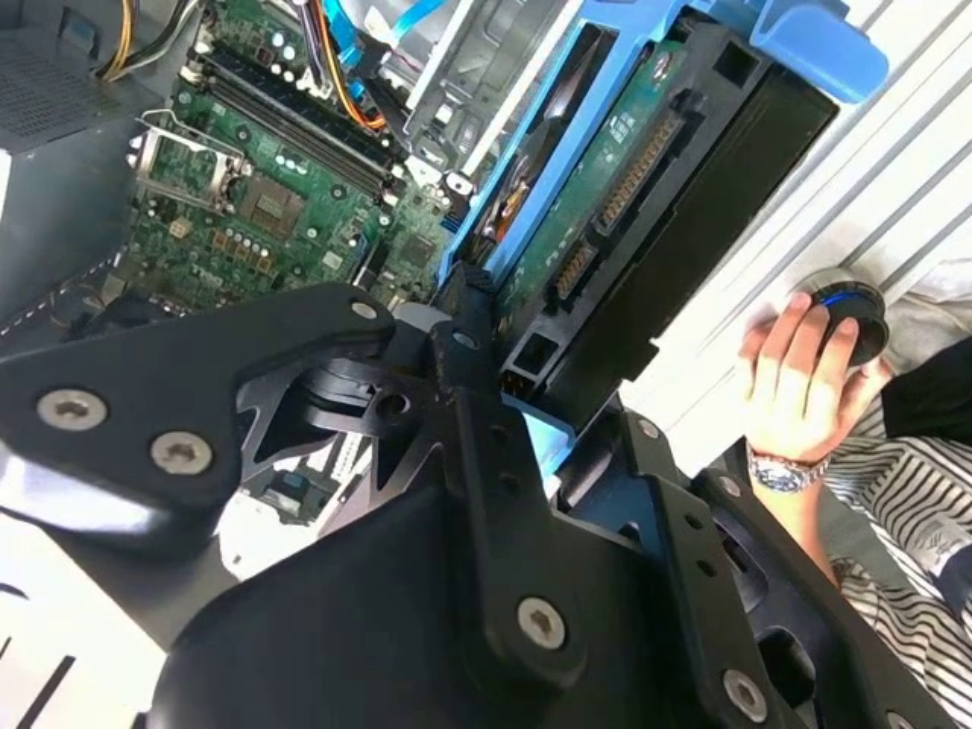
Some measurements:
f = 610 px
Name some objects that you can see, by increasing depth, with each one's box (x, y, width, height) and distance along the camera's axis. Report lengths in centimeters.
green circuit motherboard: [115, 0, 336, 311]; 45.0 cm
silver wristwatch: [747, 443, 84, 51]; 53.1 cm

